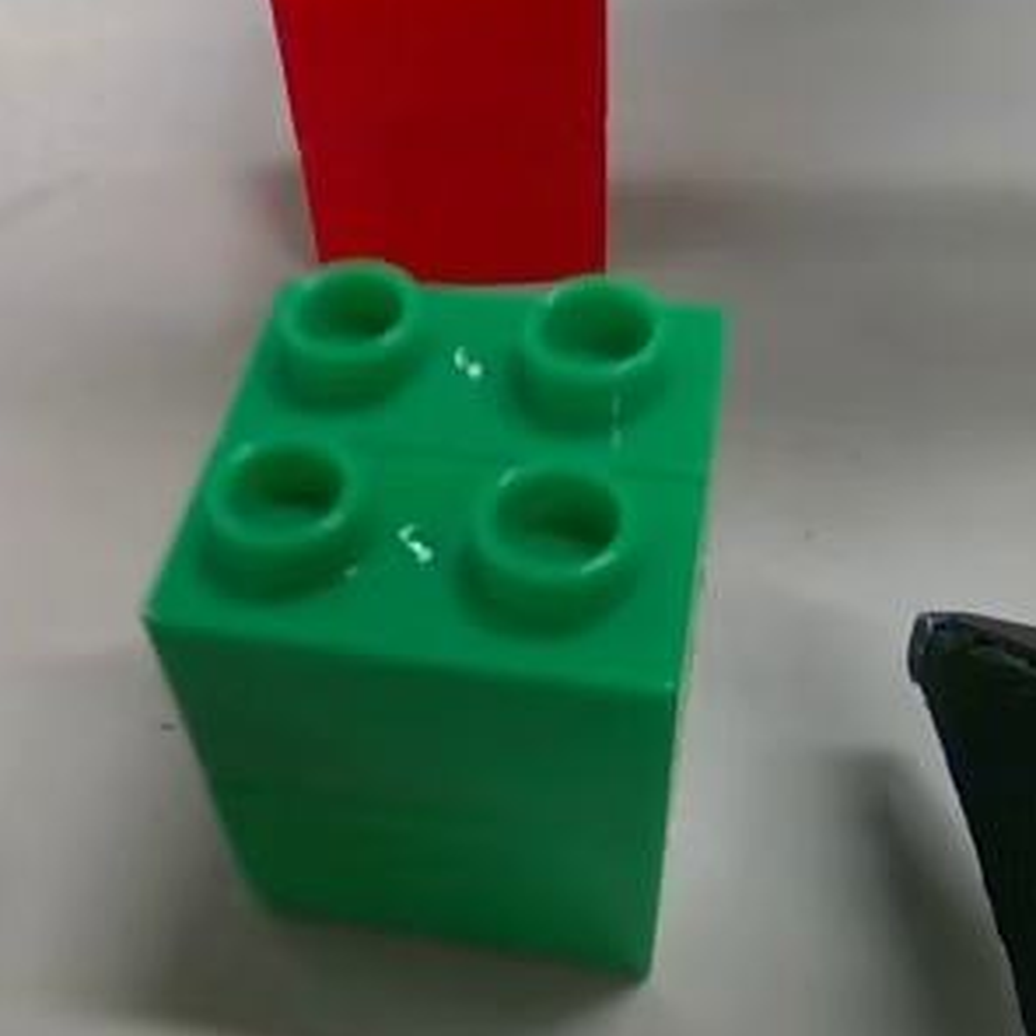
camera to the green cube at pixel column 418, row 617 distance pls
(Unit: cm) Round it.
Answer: About 8 centimeters.
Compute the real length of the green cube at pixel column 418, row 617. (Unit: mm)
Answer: About 48 millimeters, I think.
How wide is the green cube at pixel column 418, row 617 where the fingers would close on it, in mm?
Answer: Best guess: 33 millimeters.
